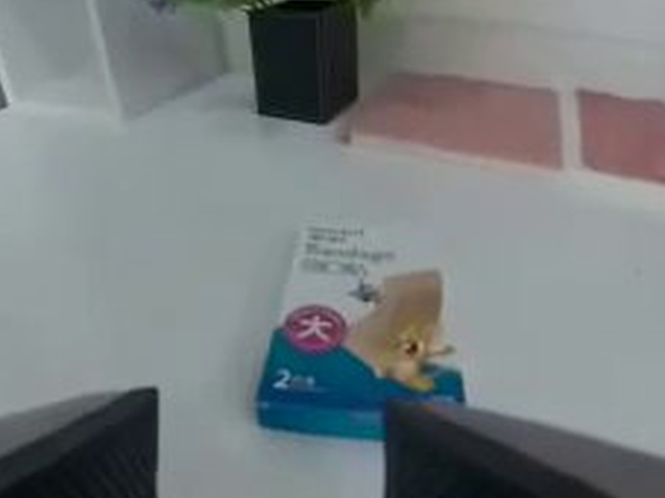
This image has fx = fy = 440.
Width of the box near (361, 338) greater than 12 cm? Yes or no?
No
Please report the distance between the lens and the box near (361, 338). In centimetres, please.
20.5 cm
